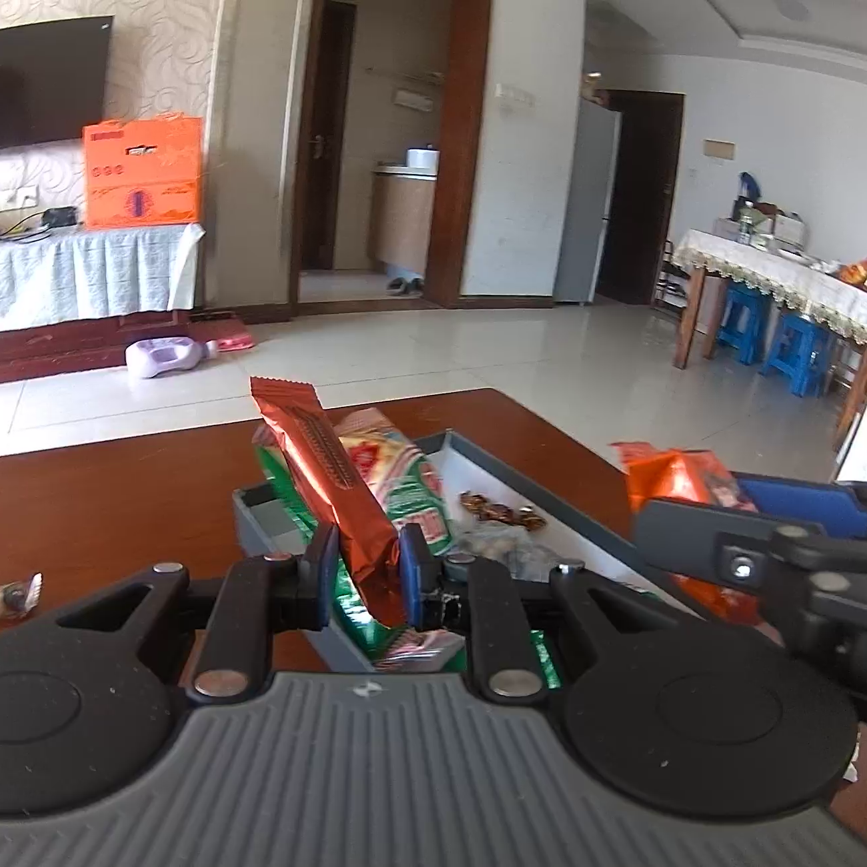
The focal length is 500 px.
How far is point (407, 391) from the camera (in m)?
1.695
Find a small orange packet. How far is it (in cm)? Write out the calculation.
Location: (328, 483)
Opposite edges: (311, 510), (363, 480)
Size in the image = √((363 - 311)² + (510 - 480)²) = 60 px
Real size ≈ 1.9 cm
Distance from the camera = focal length × real size / size in the image = 500 × 1.9 / 60 = 15.8 cm
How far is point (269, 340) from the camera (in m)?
2.047
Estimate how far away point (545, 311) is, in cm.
309.9
